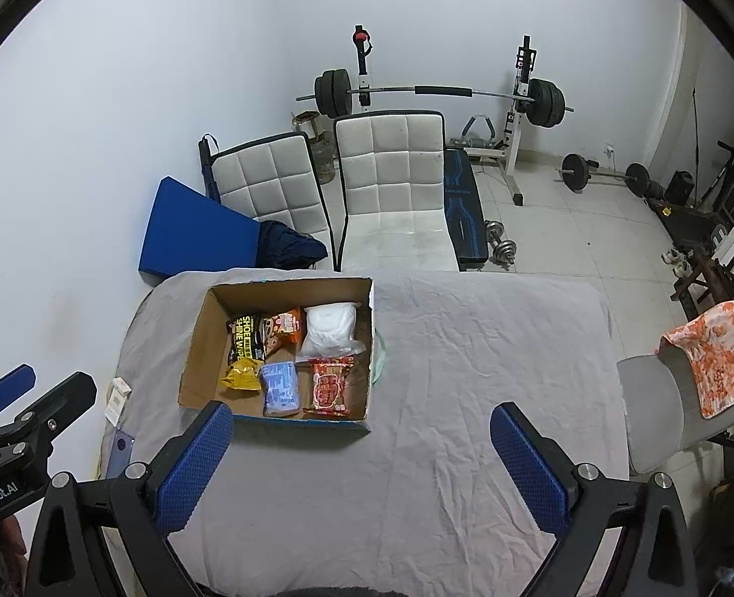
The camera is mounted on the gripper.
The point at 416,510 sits 1.4 feet from the camera.
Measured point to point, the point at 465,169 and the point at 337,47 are 3.8 feet apart.
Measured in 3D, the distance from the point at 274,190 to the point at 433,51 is 4.9 feet.
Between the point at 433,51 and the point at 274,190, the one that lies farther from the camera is the point at 433,51.
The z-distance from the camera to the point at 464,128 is 6.4 feet.
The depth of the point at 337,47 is 4.9 feet.
